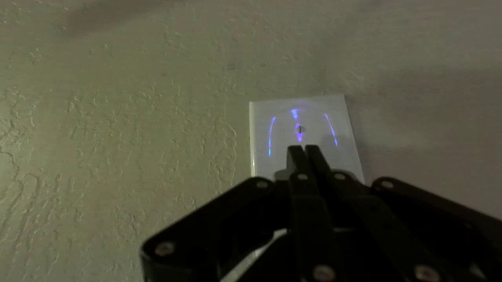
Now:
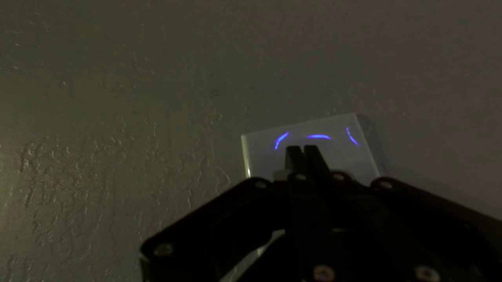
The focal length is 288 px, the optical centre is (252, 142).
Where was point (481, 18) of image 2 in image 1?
[461, 29]
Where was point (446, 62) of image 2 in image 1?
[425, 61]
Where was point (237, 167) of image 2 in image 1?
[243, 127]
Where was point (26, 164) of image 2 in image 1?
[71, 107]
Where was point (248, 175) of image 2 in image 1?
[251, 133]
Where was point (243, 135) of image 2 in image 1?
[251, 102]
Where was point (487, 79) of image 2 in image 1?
[455, 78]
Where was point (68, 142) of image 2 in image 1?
[107, 93]
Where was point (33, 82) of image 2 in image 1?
[79, 41]
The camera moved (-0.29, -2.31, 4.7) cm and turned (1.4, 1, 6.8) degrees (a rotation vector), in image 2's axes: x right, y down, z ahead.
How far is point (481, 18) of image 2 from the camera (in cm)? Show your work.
Match in image 1: (461, 29)
Lens distortion: small
Without the rotation = (461, 29) rotated by (-1.4, -1, -6.8) degrees = (437, 15)
Shift in x = 437 − 481 = -44 px
Pixels from centre = 437 − 252 = 185 px
Depth = (focal length × move right − pixels from centre × move ahead) / shift = (288 × (-0.29) − 185 × 4.7) / (-44) = (-83.52 − 869.5) / (-44) = -953.02 / (-44) = 21.7 cm
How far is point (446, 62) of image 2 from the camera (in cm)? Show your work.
Match in image 1: (425, 61)
Lens distortion: small
Without the rotation = (425, 61) rotated by (-1.4, -1, -6.8) degrees = (407, 50)
Shift in x = 407 − 446 = -39 px
Pixels from centre = 407 − 252 = 155 px
Depth = (focal length × move right − pixels from centre × move ahead) / shift = (288 × (-0.29) − 155 × 4.7) / (-39) = (-83.52 − 728.5) / (-39) = -812.02 / (-39) = 20.8 cm
